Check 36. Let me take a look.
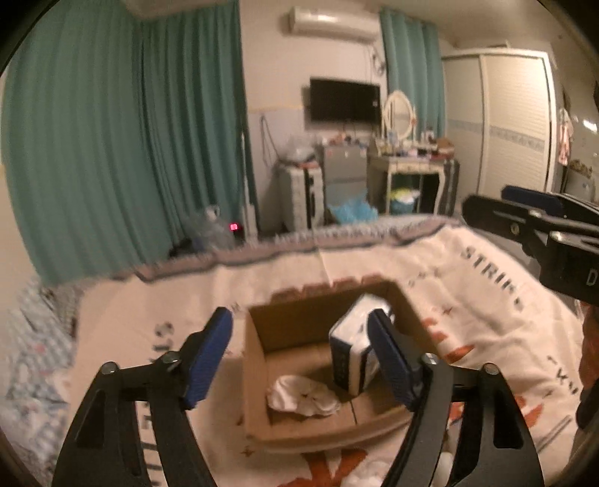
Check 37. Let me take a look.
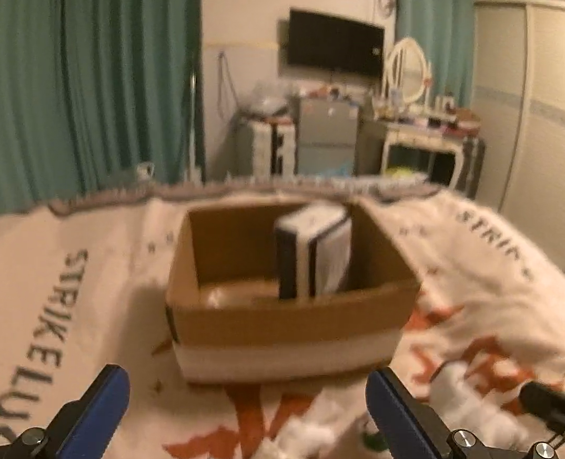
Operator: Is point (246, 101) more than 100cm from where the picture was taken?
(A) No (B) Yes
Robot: B
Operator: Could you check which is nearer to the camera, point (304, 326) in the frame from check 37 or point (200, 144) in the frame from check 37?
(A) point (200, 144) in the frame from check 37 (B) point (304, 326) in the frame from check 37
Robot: B
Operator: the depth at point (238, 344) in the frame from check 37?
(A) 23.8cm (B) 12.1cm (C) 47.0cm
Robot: A
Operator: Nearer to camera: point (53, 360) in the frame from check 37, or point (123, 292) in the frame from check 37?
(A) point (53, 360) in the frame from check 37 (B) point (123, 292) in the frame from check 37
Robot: A
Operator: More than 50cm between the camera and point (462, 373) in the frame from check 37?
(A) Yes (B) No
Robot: B
